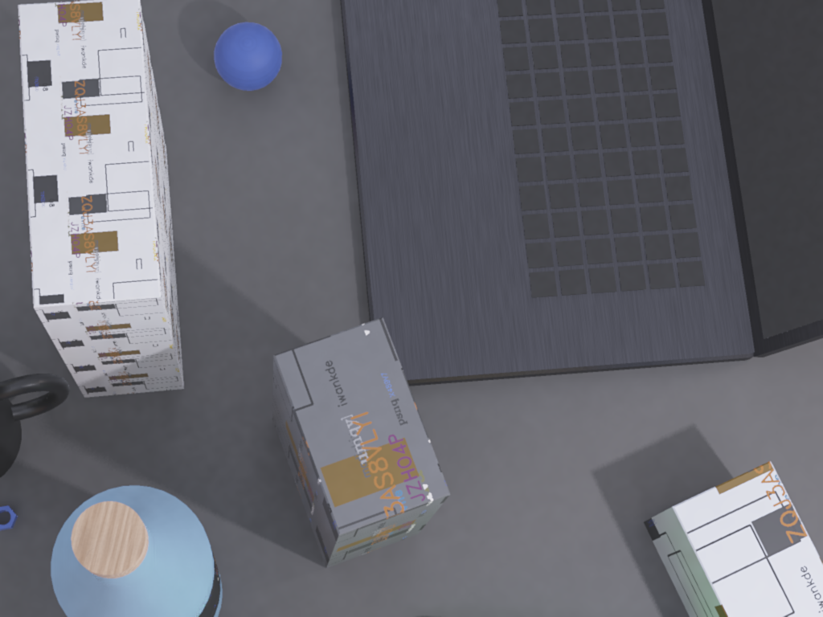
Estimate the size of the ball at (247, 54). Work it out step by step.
Real span ~ 4.2 cm
Edge pixels: (247, 22), (247, 90)
Apparent span = 90 - 22 = 68 px
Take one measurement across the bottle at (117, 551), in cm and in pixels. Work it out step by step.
Real span ~ 7.4 cm
Edge pixels: (53, 551), (211, 551)
Apparent span = 211 - 53 = 158 px
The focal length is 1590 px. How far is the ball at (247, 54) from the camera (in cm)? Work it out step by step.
Distance from the camera = focal length * real span / apparent span = 1590 * 4.2 / 68 = 98.2 cm
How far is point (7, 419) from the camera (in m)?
0.906
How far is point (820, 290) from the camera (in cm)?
95.5
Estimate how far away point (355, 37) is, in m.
1.028
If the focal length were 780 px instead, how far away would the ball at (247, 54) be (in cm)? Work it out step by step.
Distance from the camera = focal length * real span / apparent span = 780 * 4.2 / 68 = 48.2 cm
